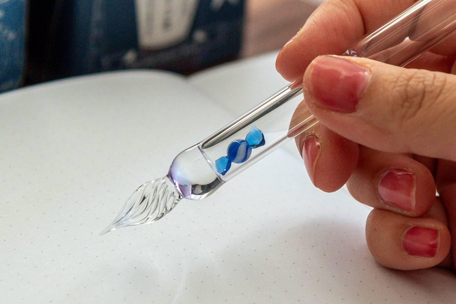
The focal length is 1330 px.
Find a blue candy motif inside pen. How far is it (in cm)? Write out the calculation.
Pixel: (240, 150)
Edge pixels: (216, 170), (262, 131)
Apparent size = sqrt((262 - 216)**2 + (170 - 131)**2) = 60 px
Actual size ~ 1.6 cm
Distance = focal length * actual size / apparent size = 1330 * 1.6 / 60 = 35.5 cm
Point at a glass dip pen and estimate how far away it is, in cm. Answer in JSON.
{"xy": [377, 45], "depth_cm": 36.7}
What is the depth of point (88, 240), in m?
0.354
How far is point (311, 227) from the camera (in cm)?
37.1
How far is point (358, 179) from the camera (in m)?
0.380
